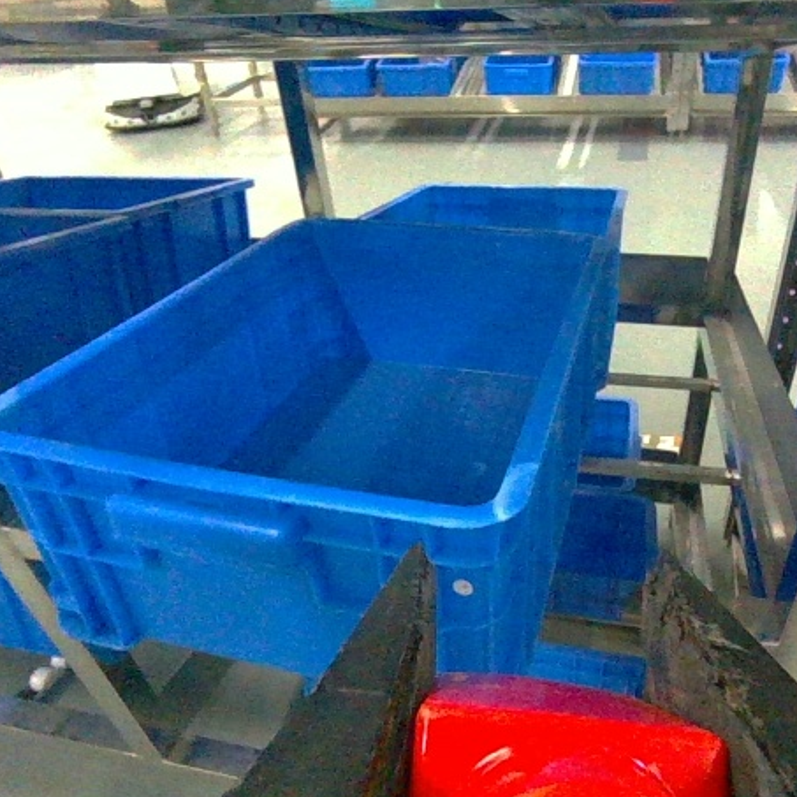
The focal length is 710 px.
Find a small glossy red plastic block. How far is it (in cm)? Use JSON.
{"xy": [505, 745], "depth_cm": 7.2}
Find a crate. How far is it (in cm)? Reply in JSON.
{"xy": [435, 368], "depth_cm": 78.6}
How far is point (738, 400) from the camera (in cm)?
80.4
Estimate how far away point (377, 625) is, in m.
0.077
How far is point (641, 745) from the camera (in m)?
0.072
